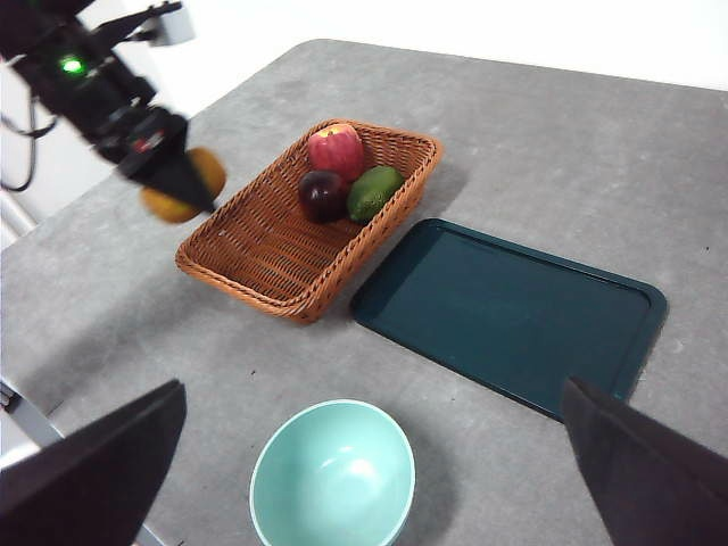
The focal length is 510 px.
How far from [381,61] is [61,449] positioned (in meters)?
0.905

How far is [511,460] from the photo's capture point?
0.404 m

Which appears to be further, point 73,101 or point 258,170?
point 258,170

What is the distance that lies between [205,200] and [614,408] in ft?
1.365

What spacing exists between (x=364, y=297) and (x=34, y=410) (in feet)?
1.182

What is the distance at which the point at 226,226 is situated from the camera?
1.957ft

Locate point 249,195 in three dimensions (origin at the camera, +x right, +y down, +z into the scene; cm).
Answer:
(-14.7, -9.1, 61.0)

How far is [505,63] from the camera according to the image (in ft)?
2.668

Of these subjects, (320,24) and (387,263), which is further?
(320,24)

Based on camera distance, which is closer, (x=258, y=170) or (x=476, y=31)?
(x=258, y=170)

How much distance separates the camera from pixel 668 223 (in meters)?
0.532

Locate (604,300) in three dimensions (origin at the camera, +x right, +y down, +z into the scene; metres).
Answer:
(0.216, 0.027, 0.480)

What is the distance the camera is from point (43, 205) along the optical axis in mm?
1405

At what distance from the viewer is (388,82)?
2.778ft

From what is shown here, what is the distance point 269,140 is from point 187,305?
32.3 centimetres

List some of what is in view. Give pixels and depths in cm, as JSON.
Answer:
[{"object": "apple", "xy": [338, 151], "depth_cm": 61.4}, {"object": "flat dark teal tray", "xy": [510, 316], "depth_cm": 48.8}, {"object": "green fruit", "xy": [373, 192], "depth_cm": 56.9}, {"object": "dark fruit", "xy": [324, 195], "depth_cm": 58.0}]

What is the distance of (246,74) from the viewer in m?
1.243

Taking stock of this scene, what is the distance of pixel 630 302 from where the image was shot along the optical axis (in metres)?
0.474
